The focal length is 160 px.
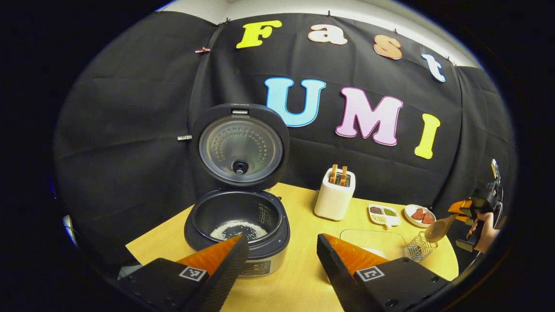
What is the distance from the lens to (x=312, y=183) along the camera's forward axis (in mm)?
821

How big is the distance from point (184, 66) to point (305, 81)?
2.513ft

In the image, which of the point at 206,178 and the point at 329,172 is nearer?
the point at 206,178

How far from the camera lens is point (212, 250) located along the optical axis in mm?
98

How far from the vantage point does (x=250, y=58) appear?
776mm

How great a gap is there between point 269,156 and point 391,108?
2.355ft

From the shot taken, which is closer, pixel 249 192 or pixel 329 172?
pixel 249 192

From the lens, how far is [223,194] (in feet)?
1.27

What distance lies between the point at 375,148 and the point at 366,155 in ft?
0.21

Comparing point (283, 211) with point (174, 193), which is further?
point (174, 193)

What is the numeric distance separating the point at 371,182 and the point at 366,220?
0.29 meters

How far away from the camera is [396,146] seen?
65.5 cm

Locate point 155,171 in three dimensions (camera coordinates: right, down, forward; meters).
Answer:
(-0.707, 0.081, 0.692)

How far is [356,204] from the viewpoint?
2.128 ft

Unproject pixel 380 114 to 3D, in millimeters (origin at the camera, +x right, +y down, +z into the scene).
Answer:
(527, -256, 652)

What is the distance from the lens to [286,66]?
743 mm

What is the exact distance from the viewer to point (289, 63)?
72.9cm

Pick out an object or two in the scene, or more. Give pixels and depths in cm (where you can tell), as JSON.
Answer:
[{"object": "small plate", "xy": [419, 215]}, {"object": "divided dish", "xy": [383, 215], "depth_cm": 52.5}, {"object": "clear container", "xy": [376, 239]}, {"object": "white toaster", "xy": [334, 200], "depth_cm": 50.6}, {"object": "counter", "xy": [303, 290]}, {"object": "wire chopstick holder", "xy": [420, 246]}]
